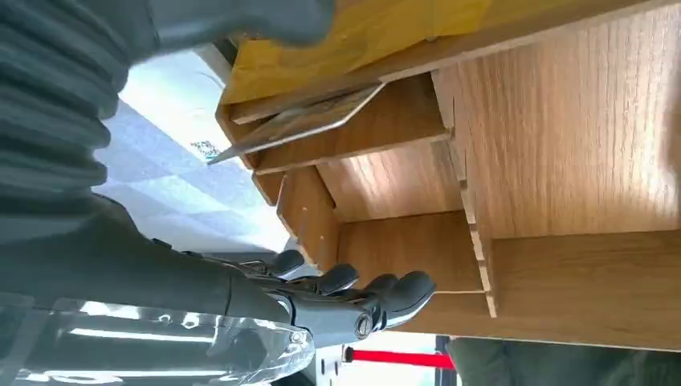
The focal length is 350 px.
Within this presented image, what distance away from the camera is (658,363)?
632mm

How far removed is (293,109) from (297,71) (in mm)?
19

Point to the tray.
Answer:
(475, 218)

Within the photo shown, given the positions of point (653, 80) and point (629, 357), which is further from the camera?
point (629, 357)

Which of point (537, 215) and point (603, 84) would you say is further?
point (537, 215)

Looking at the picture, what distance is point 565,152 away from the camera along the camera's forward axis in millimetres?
172

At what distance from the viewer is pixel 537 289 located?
200 millimetres

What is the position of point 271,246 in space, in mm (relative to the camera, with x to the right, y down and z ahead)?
(-618, 449, 3069)

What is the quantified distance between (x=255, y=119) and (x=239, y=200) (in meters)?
2.236

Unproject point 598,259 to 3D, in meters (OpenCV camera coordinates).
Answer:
(0.144, 0.036, 0.192)

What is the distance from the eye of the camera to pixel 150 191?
2.393 m

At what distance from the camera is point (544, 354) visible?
2.268ft

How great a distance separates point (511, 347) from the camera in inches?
28.38

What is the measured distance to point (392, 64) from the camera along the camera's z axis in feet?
0.408

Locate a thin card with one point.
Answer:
(298, 124)

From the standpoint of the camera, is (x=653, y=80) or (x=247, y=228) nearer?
(x=653, y=80)

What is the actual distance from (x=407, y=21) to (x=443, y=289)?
14.8 cm

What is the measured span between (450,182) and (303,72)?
4.39 inches

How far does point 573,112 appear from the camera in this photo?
6.23 inches
